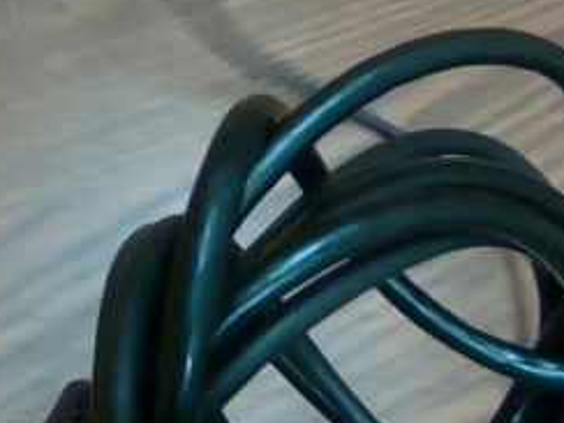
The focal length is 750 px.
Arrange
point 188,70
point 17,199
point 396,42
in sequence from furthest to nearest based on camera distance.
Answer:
point 396,42 → point 188,70 → point 17,199

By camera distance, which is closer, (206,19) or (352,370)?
(352,370)

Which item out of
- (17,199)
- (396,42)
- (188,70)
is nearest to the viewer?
(17,199)

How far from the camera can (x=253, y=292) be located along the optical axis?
8.8cm

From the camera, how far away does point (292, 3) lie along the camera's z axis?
0.317 metres

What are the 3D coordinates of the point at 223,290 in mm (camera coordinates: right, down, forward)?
(-7, 8, 83)

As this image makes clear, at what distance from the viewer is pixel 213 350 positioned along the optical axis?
86 millimetres

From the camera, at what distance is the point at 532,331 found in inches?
11.43

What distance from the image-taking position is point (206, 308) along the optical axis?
0.081 metres

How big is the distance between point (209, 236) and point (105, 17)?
241 mm

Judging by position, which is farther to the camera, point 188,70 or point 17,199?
point 188,70

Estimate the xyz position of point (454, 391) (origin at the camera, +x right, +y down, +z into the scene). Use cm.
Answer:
(5.8, 6.2, 27.8)

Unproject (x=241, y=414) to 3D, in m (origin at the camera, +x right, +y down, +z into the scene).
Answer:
(-0.015, 0.069, 0.262)

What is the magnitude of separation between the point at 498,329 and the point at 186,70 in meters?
0.151

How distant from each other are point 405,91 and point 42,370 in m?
0.177

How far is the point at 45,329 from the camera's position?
0.844 feet

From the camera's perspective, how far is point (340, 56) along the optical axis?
0.312m

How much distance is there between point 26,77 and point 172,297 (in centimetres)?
23.1

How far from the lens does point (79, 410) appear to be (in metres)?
0.083

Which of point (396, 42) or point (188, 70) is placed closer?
point (188, 70)

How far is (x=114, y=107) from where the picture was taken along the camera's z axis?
0.288 meters

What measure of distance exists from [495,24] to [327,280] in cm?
26.7
